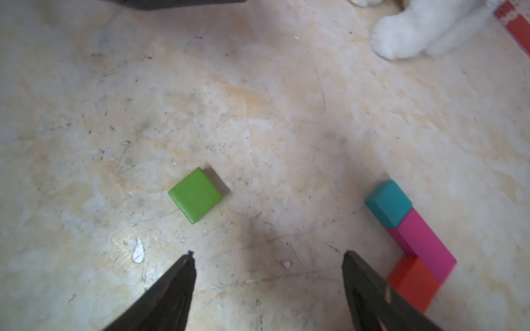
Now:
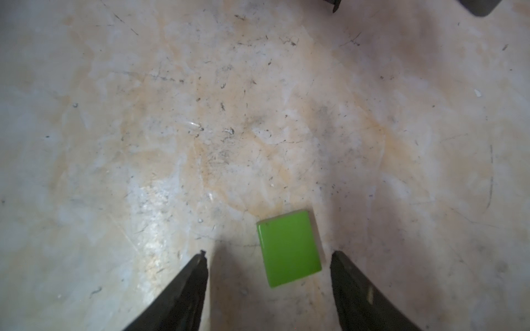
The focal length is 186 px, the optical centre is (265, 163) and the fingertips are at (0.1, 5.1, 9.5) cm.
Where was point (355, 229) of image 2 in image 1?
[244, 164]
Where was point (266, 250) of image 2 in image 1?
[180, 204]
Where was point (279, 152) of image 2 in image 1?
[171, 140]
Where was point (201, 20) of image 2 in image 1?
[62, 70]
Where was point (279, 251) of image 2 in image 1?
[189, 200]
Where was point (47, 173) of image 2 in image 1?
out of view
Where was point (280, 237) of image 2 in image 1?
[187, 191]
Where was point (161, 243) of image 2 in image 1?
[108, 242]
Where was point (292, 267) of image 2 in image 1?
[201, 205]
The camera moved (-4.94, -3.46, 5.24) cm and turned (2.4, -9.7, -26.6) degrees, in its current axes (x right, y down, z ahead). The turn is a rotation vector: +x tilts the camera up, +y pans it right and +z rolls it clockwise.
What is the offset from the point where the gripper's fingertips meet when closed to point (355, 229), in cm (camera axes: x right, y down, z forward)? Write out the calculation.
In image 1: (244, 164)
Lens distortion: small
Corrected for the turn = (244, 164) rotated by (-2.4, 9.7, 26.6) degrees = (274, 169)
Parallax in x = 274 − 355 = -81 px
Pixels from centre = 274 − 265 = 9 px
Depth = (focal length × move right − pixels from centre × move ahead) ÷ parallax = (186 × (-4.94) − 9 × 5.24) ÷ (-81) = (-918.84 − 47.16) ÷ (-81) = -966 ÷ (-81) = 11.9 cm
Right of the camera ≈ 5.8 cm
Down from the camera ≈ 4.0 cm
Offset = (right, down, depth) − fingertips = (5.8, 4.0, 11.9) − (0.1, 5.1, 9.5) = (5.7, -1.1, 2.4) cm
Between the fingers? no
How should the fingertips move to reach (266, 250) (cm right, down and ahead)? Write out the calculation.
In image 1: (180, 204)
Lens distortion: small
Corrected for the turn = (180, 204) rotated by (-2.4, 9.7, 26.6) degrees = (204, 176)
Parallax in y = 176 − 250 = -74 px
Pixels from centre = 176 − 163 = 13 px
Depth = (focal length × move down − pixels from centre × move ahead) ÷ parallax = (186 × (-3.46) − 13 × 5.24) ÷ (-74) = (-643.56 − 68.12) ÷ (-74) = -711.68 ÷ (-74) = 9.6 cm
Right of the camera ≈ 0.1 cm
Down from the camera ≈ 4.2 cm
Offset = (right, down, depth) − fingertips = (0.1, 4.2, 9.6) − (0.1, 5.1, 9.5) = (0.0, -0.9, 0.1) cm
Between the fingers? yes
